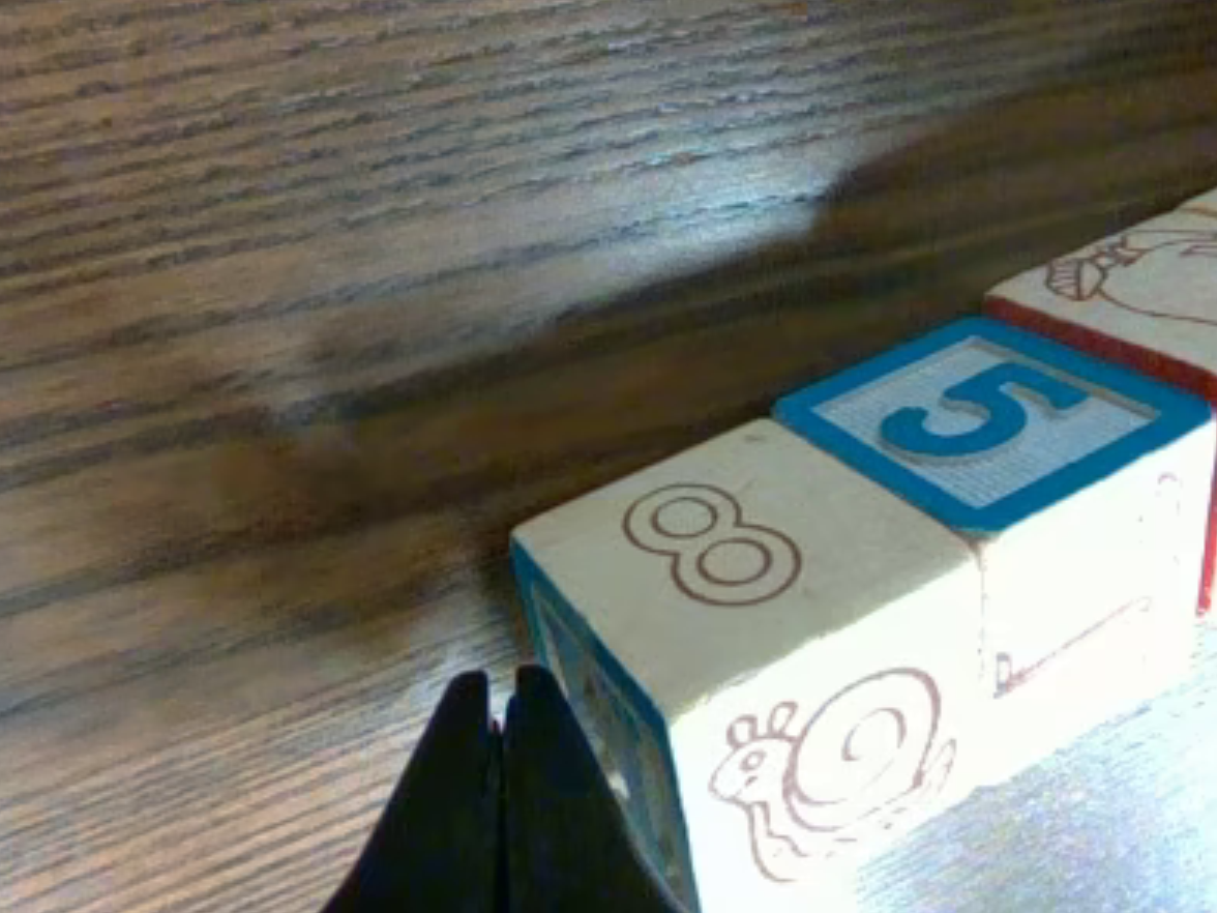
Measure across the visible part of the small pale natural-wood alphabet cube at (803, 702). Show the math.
Actual size: about 3.9 cm
Opposite edges: (679, 453), (875, 845)
Size in pixels = sqrt((875 - 679)^2 + (845 - 453)^2) = 438 px
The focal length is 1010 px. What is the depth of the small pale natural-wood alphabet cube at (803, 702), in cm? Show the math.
Distance = focal length * actual size / size in pixels = 1010 * 3.9 / 438 = 9.0 cm
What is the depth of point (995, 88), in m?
0.106
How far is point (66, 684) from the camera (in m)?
0.087
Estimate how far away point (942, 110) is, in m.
0.104
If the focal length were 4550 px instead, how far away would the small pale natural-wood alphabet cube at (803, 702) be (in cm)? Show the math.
Distance = focal length * actual size / size in pixels = 4550 * 3.9 / 438 = 40.5 cm
